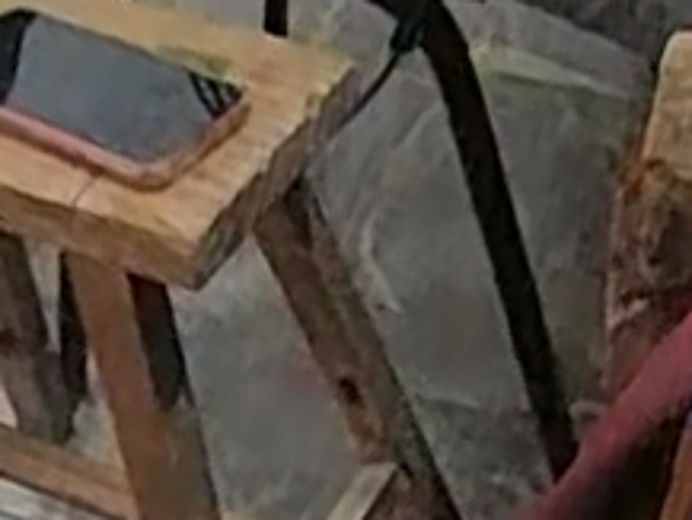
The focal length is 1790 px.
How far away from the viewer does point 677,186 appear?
66.3 cm

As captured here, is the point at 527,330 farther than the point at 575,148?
No

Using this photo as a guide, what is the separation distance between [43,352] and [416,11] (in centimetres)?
45.4

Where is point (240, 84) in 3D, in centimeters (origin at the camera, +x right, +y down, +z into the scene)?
(-5.4, -9.0, 92.7)

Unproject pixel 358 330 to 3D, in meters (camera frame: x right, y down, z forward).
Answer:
(0.008, 0.042, 1.067)

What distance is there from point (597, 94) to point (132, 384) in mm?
927

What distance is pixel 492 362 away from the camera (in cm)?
154.5

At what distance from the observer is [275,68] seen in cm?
92.7

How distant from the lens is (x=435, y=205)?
5.859 ft

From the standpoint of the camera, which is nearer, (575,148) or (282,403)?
(282,403)

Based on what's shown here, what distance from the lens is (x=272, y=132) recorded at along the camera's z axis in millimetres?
919

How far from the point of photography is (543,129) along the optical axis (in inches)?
72.71

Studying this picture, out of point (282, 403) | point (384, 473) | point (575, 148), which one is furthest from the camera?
point (575, 148)

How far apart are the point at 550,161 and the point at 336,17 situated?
71.7cm

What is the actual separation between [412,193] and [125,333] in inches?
35.60

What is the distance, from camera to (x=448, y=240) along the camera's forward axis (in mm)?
1797

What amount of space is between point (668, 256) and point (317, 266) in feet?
1.32

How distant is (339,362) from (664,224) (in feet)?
1.50

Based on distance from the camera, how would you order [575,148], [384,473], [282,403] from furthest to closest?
[575,148]
[282,403]
[384,473]

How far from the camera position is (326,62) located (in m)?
0.94

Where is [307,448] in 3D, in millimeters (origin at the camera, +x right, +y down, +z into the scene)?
(-32, 156, 1480)

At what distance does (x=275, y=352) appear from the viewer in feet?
4.96
